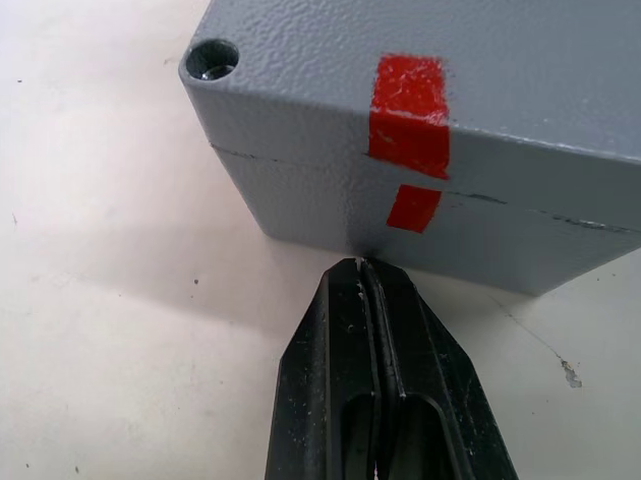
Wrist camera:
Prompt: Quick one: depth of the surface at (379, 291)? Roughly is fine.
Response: ~0.08 meters

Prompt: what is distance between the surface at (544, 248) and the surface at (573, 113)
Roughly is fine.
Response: ~0.03 meters

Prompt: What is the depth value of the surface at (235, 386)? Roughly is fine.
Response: ~0.09 meters

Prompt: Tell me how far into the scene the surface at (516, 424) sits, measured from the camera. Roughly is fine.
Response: ~0.09 meters

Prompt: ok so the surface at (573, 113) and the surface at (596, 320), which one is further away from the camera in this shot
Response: the surface at (596, 320)

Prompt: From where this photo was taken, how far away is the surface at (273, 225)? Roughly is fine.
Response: ~0.10 meters

